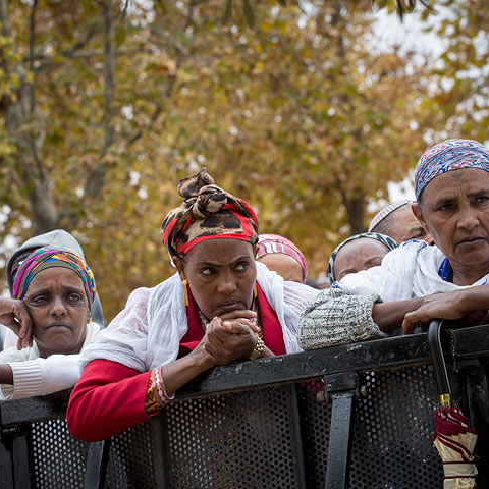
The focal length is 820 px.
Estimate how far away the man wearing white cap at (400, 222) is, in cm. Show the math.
Edge pixels: (368, 231), (426, 232)
True size: about 32.2 cm
Apparent size = sqrt((426 - 368)^2 + (232 - 231)^2) = 58 px
Depth = focal length * true size / apparent size = 820 * 32.2 / 58 = 455.2 cm
